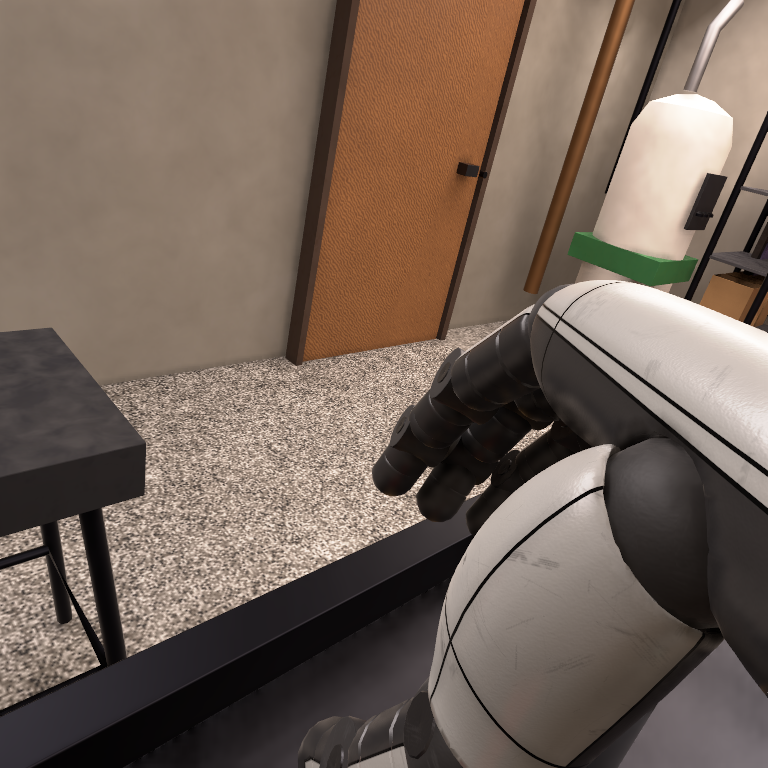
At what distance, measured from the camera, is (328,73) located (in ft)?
8.36

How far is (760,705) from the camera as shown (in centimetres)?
52.7

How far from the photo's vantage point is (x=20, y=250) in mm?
2110

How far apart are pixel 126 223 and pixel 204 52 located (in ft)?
2.29

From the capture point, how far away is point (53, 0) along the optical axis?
185.5cm

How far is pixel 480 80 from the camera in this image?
10.099 feet

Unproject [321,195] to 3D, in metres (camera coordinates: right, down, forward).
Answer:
(-0.283, -0.854, 2.716)

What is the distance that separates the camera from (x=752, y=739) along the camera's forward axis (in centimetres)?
49.4

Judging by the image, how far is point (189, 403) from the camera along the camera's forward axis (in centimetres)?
256.6

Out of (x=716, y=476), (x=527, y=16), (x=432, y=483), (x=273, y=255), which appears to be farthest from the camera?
(x=527, y=16)

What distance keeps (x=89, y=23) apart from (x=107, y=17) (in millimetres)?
63

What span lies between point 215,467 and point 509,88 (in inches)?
98.12

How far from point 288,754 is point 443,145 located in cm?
311.3

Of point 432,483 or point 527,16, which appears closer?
point 432,483

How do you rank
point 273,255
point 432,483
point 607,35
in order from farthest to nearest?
point 607,35 → point 273,255 → point 432,483

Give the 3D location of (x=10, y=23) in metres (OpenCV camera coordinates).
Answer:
(-1.128, -1.089, 1.812)

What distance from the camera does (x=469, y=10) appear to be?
282.6 centimetres

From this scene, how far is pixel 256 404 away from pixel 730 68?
3868 mm

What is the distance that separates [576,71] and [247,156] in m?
2.34

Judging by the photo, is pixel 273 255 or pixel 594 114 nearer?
pixel 273 255

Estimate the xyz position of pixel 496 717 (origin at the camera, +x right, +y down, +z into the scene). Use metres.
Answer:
(0.020, 0.060, 0.107)

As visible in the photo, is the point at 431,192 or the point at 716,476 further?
the point at 431,192

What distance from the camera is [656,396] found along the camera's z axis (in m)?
0.11
